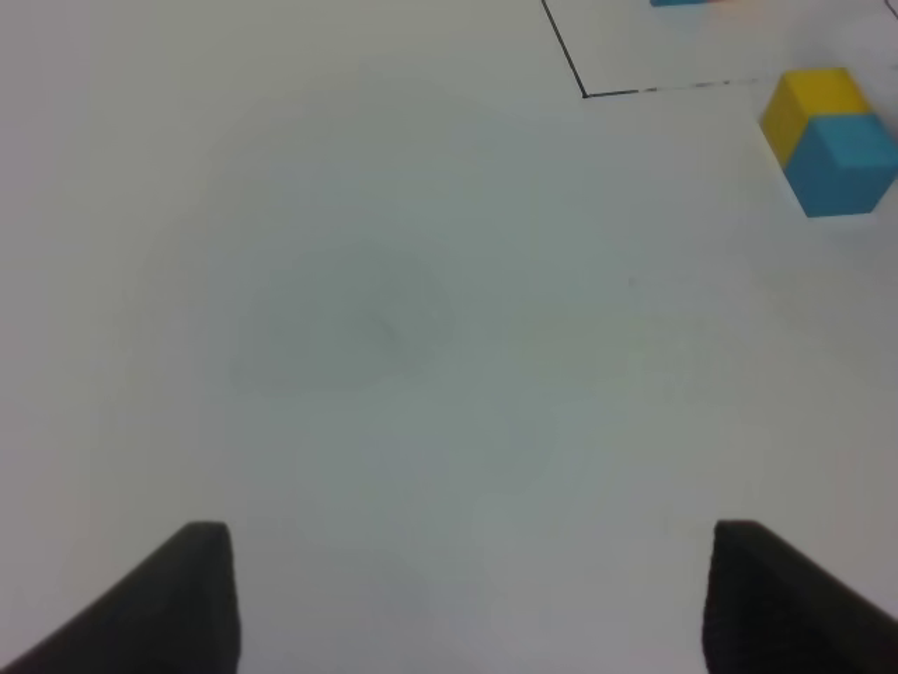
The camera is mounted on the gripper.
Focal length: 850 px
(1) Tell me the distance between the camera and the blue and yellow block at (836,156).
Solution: It's roughly 43.0 centimeters from the lens.
